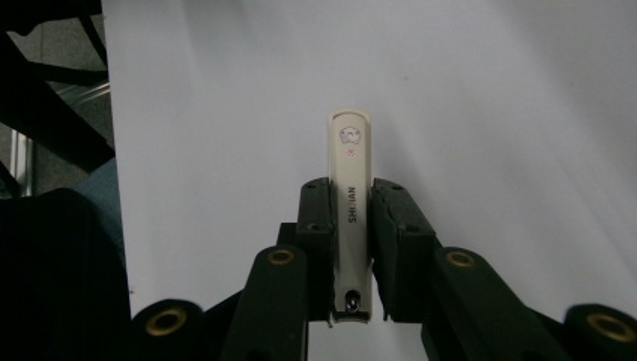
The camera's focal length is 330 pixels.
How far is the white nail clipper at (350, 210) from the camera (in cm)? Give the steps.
Actual size ≈ 5.8 cm
Opposite edges: (350, 110), (350, 319)
Size in pixels = 319 − 110 = 209 px
Distance from the camera = focal length × actual size / size in pixels = 330 × 5.8 / 209 = 9.2 cm
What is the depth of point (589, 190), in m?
0.140
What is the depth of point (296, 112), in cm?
18.2
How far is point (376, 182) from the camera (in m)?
0.098
